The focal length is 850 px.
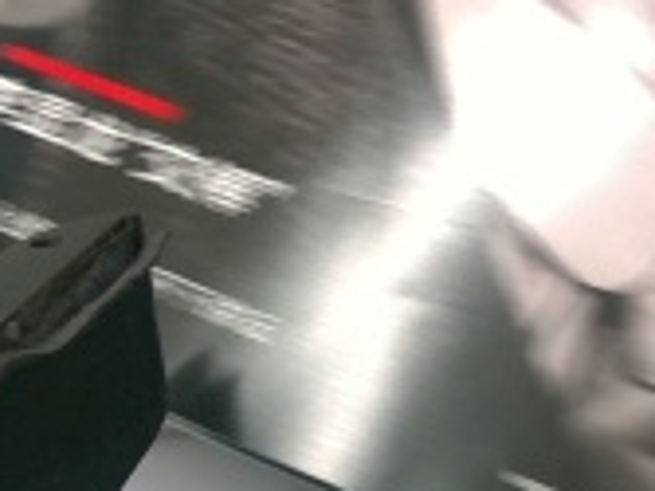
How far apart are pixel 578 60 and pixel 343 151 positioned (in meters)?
0.040

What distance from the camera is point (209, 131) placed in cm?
13.2

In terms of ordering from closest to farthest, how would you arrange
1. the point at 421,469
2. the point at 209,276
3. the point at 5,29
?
1. the point at 421,469
2. the point at 209,276
3. the point at 5,29

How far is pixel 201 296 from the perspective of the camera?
0.117 meters

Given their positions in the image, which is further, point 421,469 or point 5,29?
point 5,29

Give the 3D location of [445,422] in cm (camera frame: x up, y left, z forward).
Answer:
(-1.9, -1.3, 9.2)

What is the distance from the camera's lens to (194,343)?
0.109 meters

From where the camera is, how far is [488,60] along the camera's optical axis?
0.122 meters

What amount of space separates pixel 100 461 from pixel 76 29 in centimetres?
8.4

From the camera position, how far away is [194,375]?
0.103 meters

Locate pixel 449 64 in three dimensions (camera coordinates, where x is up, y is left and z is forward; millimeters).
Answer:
(26, -18, 121)

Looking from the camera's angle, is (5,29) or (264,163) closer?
(264,163)

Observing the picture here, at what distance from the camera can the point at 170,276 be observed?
120 millimetres

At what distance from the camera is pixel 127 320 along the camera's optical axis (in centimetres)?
8.7

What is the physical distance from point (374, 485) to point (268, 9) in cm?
8.3

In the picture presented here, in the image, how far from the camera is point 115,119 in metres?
0.135

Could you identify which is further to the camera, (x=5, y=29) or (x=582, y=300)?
(x=5, y=29)

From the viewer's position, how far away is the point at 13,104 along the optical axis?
0.140 m

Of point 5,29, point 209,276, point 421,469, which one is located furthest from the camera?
point 5,29

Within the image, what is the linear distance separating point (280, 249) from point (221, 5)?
4.8 cm

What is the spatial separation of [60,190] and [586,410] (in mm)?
80

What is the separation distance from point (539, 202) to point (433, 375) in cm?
2.6

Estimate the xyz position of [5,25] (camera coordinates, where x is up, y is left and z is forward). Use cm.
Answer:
(3.5, 5.0, 14.7)
